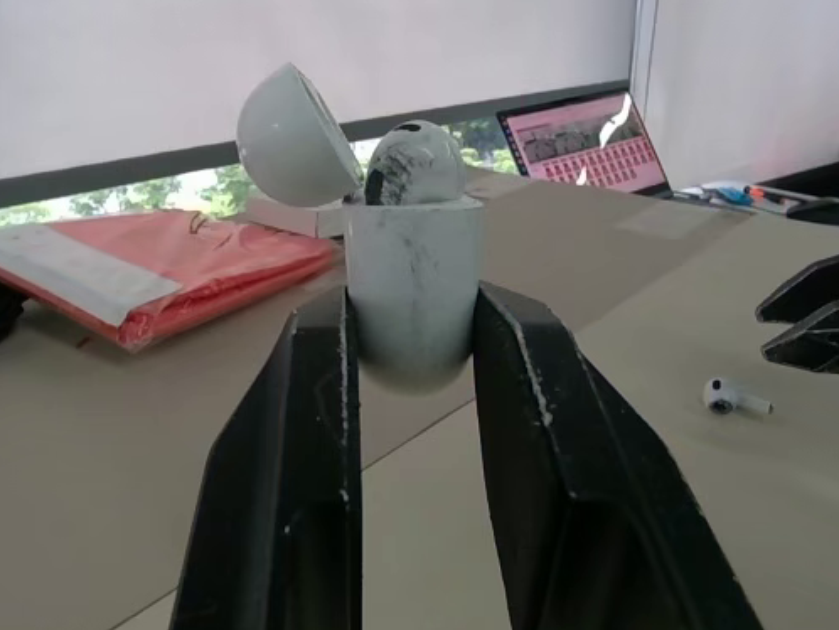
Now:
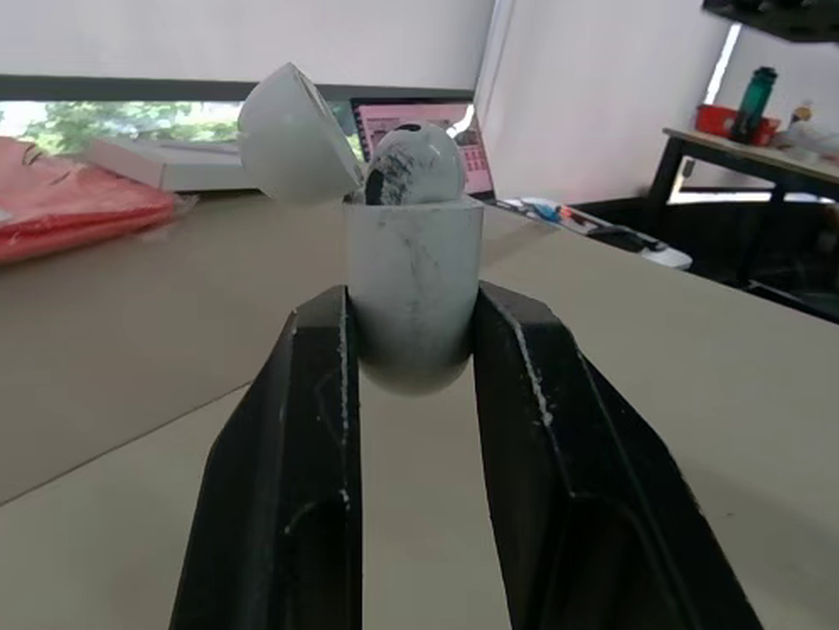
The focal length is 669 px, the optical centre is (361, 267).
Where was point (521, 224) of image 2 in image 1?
[708, 215]
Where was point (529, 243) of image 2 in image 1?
[720, 235]
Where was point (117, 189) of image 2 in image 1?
[277, 243]
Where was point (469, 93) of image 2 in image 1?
[624, 83]
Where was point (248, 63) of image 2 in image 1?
[388, 97]
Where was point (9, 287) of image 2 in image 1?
[187, 353]
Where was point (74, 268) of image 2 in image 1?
[245, 327]
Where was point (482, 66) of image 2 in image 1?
[634, 52]
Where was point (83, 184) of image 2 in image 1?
[245, 243]
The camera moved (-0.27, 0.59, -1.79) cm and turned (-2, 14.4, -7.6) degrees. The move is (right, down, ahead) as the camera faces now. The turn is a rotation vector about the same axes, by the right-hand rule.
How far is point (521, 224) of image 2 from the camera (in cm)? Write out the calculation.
Same point in image 1: (708, 215)
Lens distortion: small
Without the rotation = (708, 215) rotated by (2, -14.4, 7.6) degrees = (521, 229)
Disparity in y = 229 - 224 = 5 px, too small to triangulate
Depth by eye ≈ 71.0 cm
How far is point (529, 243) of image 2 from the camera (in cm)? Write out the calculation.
Same point in image 1: (720, 235)
Lens distortion: small
Without the rotation = (720, 235) rotated by (2, -14.4, 7.6) degrees = (529, 248)
Disparity in y = 248 - 243 = 5 px, too small to triangulate
Depth by eye ≈ 65.3 cm
